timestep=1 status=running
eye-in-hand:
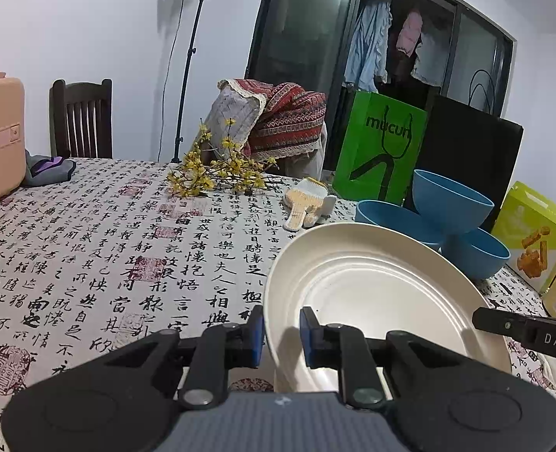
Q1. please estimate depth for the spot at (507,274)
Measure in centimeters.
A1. 50.1

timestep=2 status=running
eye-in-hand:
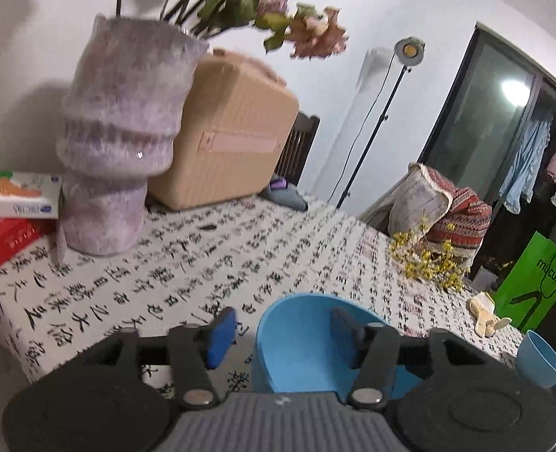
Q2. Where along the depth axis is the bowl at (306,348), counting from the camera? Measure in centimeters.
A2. 25.2

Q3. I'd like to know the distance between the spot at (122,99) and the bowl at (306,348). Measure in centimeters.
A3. 28.0

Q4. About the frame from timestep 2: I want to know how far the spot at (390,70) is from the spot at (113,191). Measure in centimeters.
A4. 196.1

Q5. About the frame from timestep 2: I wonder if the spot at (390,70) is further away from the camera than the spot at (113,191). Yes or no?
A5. Yes.

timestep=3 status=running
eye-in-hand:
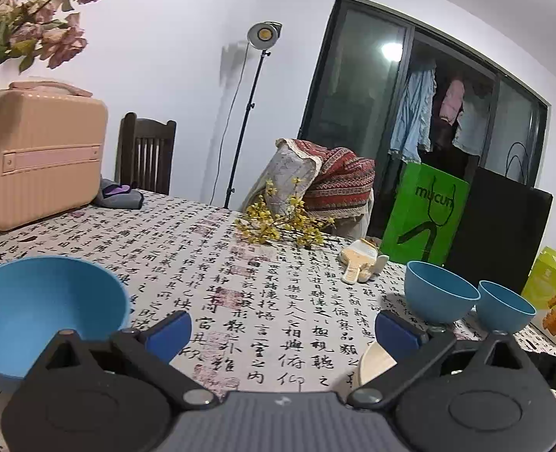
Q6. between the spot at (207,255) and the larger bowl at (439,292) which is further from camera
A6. spot at (207,255)

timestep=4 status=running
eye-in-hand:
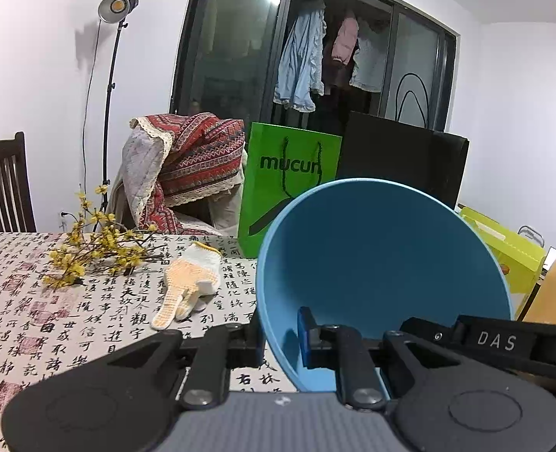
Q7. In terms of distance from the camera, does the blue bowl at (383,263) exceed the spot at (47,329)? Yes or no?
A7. No.

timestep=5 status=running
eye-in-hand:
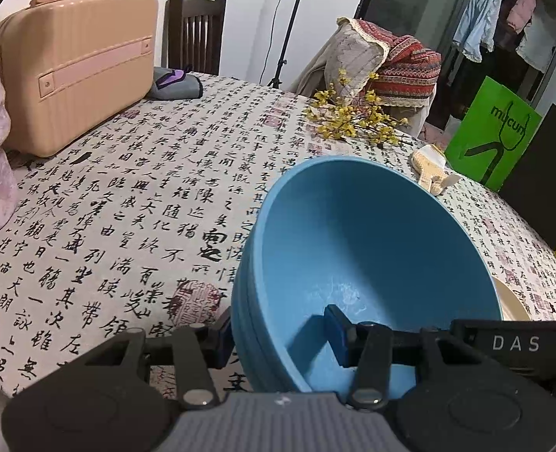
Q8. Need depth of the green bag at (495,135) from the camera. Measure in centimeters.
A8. 55.9

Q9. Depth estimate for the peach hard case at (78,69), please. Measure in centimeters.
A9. 30.4

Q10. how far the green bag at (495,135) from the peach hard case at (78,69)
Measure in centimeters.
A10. 88.6

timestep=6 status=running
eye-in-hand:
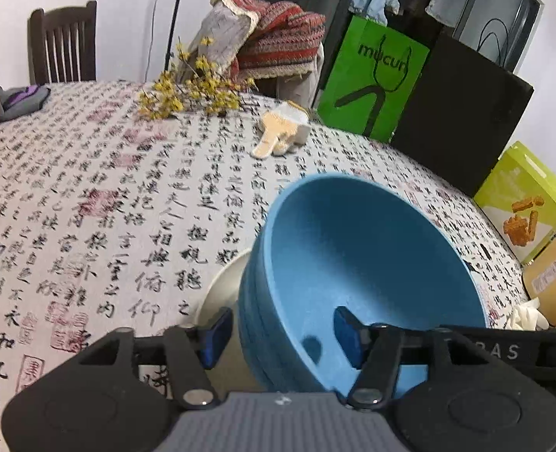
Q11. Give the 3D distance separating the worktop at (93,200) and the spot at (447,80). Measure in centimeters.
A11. 72.1

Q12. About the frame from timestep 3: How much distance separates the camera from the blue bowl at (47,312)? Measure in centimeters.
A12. 20.2

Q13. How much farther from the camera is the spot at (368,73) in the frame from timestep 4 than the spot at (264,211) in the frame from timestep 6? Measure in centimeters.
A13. 229.4

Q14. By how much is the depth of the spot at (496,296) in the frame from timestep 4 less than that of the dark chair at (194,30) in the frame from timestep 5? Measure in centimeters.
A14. 70.4

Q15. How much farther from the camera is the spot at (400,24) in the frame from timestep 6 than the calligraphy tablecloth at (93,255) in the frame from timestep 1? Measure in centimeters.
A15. 193.1

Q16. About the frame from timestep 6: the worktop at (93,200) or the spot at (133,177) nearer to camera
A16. worktop at (93,200)

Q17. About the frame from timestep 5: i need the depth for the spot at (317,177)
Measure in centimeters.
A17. 15.3

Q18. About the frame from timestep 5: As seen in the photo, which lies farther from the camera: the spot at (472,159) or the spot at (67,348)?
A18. spot at (472,159)

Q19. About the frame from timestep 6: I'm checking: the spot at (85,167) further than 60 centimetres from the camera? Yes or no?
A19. No.

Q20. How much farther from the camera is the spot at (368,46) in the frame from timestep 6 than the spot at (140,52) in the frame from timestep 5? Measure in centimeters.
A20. 8.7

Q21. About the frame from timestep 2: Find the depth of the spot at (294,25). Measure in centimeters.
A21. 27.1

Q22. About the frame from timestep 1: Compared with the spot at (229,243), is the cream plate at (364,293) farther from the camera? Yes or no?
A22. No.

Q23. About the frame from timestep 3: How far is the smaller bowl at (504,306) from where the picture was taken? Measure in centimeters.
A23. 39.0

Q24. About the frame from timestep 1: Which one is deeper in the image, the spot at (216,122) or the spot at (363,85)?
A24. spot at (363,85)

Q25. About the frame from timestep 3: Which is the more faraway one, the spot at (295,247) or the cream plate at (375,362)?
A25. spot at (295,247)

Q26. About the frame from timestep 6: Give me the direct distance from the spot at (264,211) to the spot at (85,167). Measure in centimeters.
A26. 26.1

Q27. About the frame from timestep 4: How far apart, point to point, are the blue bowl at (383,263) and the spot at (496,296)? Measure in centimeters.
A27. 8.5

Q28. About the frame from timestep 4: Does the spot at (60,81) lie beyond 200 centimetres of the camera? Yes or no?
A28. No.

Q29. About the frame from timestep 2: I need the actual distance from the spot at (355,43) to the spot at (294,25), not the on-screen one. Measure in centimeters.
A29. 133.5

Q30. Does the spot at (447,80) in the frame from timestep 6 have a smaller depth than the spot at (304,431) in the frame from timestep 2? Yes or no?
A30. No.

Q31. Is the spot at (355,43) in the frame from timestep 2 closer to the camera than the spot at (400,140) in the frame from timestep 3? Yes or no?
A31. Yes.

